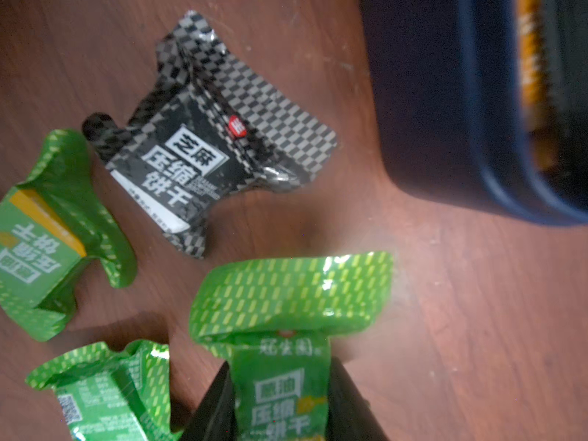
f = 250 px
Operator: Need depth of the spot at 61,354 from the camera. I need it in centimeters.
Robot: Roughly 12.3 centimeters.
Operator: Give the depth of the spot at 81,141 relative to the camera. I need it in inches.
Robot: Maybe 3.7 inches.
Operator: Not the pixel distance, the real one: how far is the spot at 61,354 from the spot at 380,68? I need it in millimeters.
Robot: About 197 millimeters apart.
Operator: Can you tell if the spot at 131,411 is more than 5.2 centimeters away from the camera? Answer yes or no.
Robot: Yes.
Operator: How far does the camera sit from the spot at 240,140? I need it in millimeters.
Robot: About 85 millimeters.
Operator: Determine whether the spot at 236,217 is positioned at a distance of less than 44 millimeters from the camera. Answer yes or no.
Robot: No.
